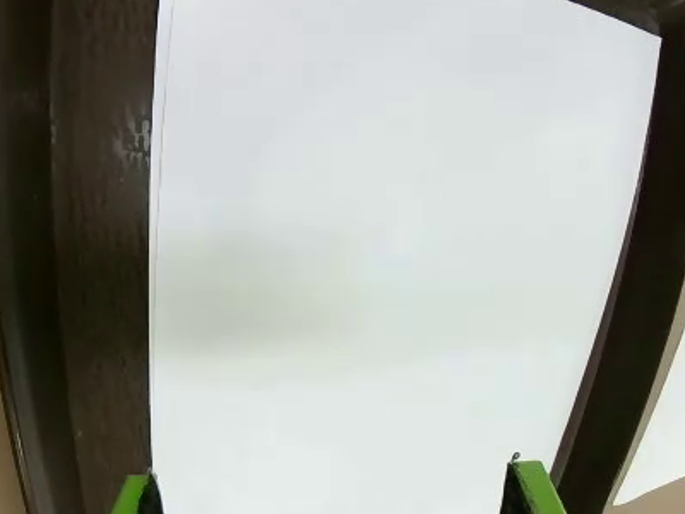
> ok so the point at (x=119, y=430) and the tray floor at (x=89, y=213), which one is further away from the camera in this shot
The point at (x=119, y=430)
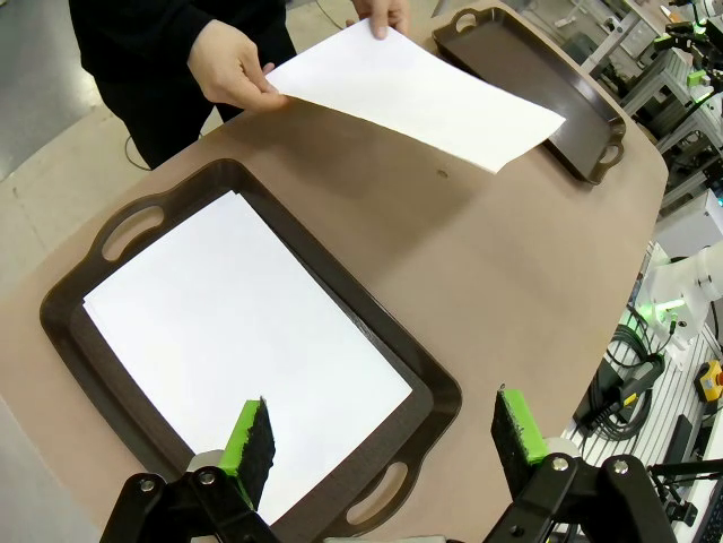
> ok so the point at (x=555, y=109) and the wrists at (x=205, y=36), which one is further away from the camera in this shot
The point at (x=555, y=109)
